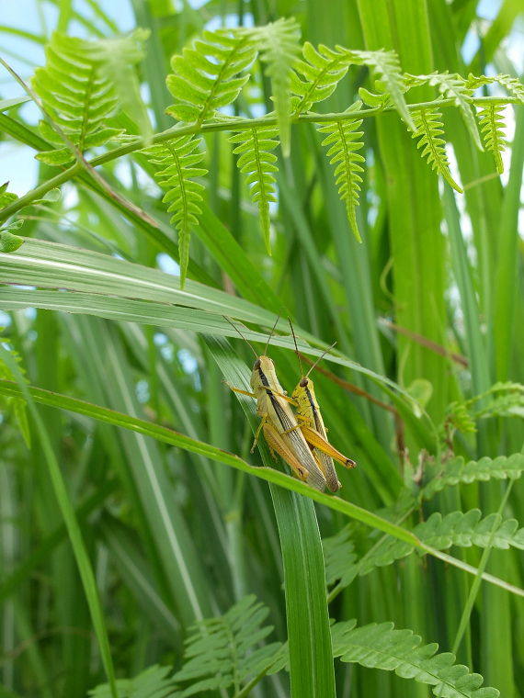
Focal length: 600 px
Prompt: Please report the distance between the lens and the mating grasshopper pair.
(A) 5 inches
(B) 10 inches
Response: A

Prompt: Measure the mating grasshopper pair for me, longest side.
Response: 2 inches

